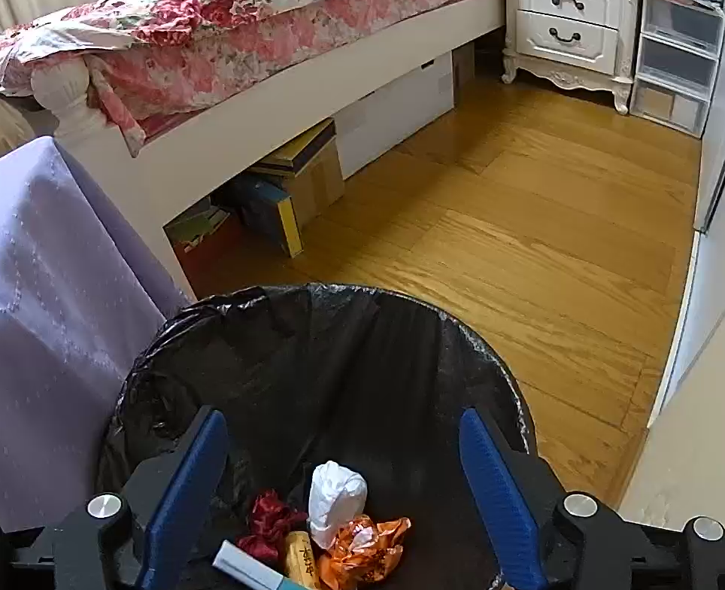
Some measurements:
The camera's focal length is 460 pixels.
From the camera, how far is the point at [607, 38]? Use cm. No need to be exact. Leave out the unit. 131
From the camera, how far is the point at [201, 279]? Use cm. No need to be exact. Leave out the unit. 105
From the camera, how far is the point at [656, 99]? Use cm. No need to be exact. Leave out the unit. 137
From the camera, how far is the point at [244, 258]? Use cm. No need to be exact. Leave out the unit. 109
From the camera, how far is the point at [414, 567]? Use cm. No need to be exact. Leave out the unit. 25
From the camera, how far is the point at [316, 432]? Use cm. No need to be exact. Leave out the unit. 33
